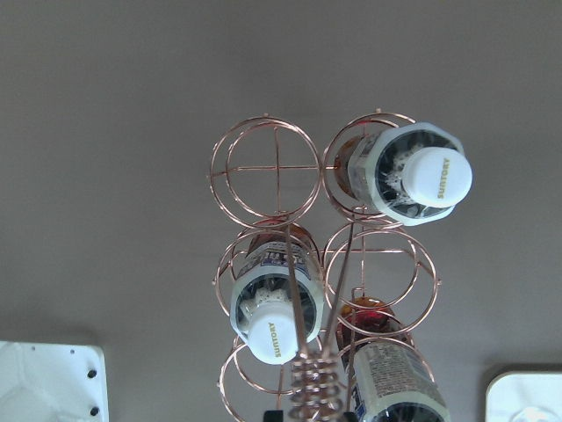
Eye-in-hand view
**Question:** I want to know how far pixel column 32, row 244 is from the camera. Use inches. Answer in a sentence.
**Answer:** Pixel column 32, row 244 is at a depth of 22.2 in.

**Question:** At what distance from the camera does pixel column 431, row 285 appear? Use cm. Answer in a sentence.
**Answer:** Pixel column 431, row 285 appears at a camera distance of 53.1 cm.

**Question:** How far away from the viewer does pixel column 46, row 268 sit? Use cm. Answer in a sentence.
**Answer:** Pixel column 46, row 268 sits 56.7 cm from the camera.

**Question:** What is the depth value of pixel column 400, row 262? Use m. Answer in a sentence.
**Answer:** The distance between the lens and pixel column 400, row 262 is 0.528 m.

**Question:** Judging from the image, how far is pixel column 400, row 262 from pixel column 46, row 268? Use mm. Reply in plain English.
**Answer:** Straight-line distance, pixel column 400, row 262 to pixel column 46, row 268: 482 mm.

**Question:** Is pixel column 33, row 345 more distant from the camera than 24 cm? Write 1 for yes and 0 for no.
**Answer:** 1

